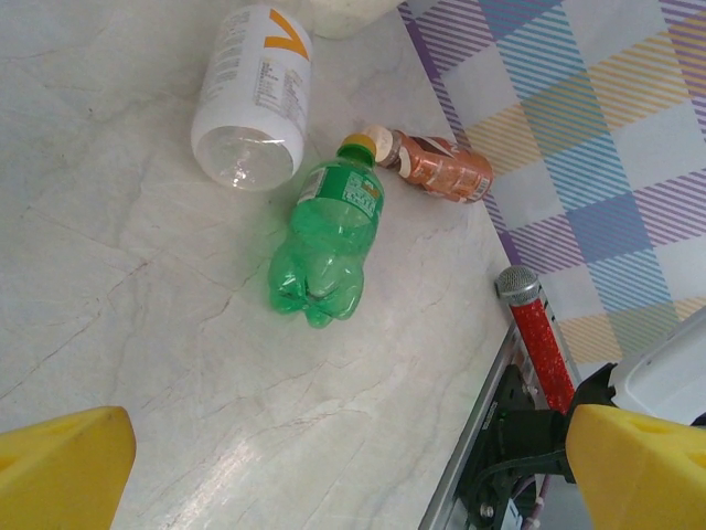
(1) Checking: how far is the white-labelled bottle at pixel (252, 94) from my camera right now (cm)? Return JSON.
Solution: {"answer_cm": 23.5}
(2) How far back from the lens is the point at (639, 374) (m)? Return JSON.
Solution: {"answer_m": 0.354}
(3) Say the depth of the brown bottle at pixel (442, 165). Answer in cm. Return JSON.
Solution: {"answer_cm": 42.9}
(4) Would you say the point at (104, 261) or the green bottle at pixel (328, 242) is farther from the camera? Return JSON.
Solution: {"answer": "green bottle at pixel (328, 242)"}
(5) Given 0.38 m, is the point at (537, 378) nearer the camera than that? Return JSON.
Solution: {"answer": false}
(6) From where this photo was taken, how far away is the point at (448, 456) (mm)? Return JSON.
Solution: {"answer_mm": 397}
